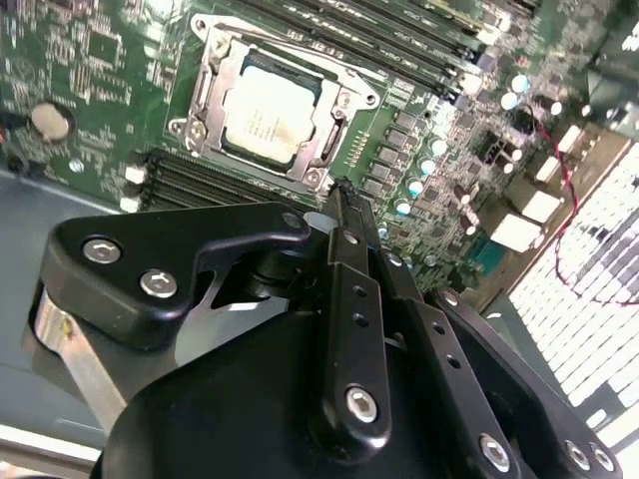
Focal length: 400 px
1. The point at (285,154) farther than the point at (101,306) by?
15.4 centimetres
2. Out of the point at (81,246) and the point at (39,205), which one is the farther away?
the point at (39,205)
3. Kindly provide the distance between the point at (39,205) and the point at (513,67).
27.3 centimetres
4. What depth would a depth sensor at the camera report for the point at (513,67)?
20.3 centimetres
